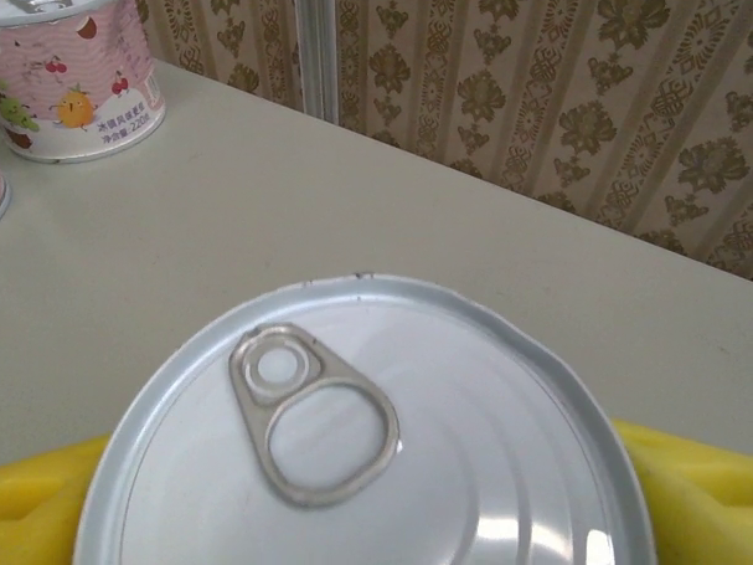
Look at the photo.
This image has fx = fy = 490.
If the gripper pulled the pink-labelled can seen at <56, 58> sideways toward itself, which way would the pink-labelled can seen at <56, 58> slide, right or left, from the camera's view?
right
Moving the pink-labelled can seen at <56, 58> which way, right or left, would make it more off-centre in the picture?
left
